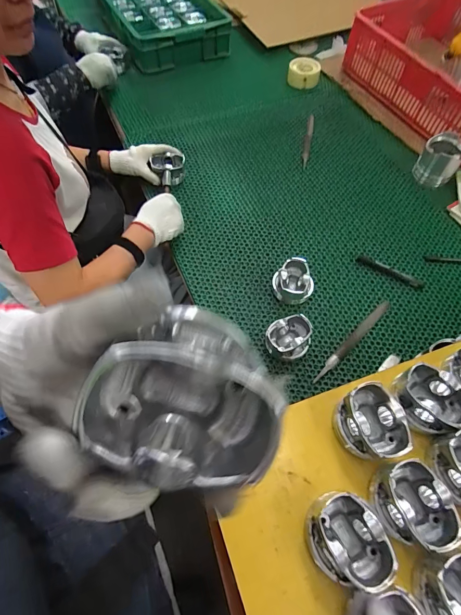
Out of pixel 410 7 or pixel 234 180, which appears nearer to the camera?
pixel 234 180

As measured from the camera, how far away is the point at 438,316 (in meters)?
0.681

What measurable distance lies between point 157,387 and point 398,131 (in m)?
1.051

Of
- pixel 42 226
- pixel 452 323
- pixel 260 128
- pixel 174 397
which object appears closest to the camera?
pixel 174 397

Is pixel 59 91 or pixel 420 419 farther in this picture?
pixel 59 91

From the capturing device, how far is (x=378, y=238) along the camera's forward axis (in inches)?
30.49

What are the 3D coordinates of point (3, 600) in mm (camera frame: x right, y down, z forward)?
(-114, 148, 173)

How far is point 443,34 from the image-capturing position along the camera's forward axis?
109.7cm

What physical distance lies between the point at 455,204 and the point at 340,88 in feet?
1.667

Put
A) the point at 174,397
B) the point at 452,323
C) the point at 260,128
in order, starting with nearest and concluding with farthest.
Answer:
the point at 174,397
the point at 452,323
the point at 260,128

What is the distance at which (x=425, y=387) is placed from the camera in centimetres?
43.1

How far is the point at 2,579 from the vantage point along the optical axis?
17.6 centimetres

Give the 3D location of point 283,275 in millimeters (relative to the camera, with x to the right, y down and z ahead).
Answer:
(103, -63, 672)

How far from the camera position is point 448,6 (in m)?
1.035

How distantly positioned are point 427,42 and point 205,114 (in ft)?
2.497

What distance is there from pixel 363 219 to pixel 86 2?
1259 mm

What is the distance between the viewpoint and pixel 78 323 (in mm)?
156

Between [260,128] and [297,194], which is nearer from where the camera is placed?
[297,194]

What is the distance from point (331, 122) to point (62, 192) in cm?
76.5

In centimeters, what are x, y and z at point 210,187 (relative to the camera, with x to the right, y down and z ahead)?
(-4.9, -29.5, 84.3)

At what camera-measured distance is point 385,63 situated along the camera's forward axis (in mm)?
949

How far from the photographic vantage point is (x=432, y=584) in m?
0.327

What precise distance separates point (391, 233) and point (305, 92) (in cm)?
56.9
